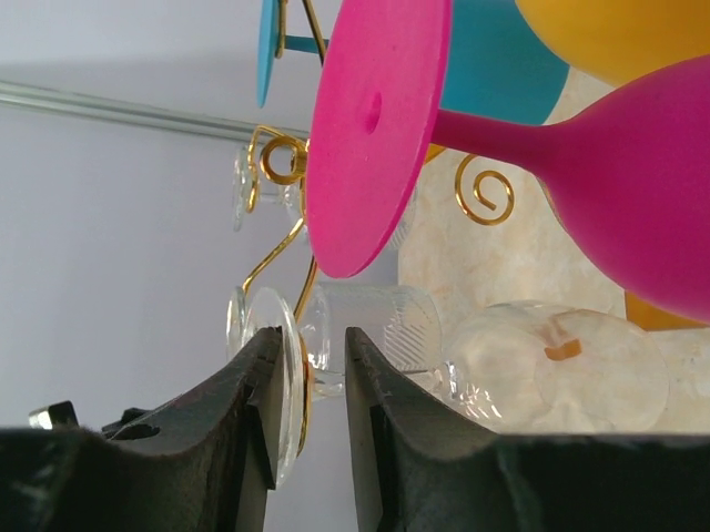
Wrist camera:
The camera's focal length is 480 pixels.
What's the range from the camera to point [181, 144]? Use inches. That's 34.3 in.
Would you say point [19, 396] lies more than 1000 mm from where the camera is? No.
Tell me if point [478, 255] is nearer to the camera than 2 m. Yes.
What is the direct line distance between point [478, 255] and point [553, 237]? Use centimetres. They're about 14.2 cm apart.
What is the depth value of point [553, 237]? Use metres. About 0.532 m.
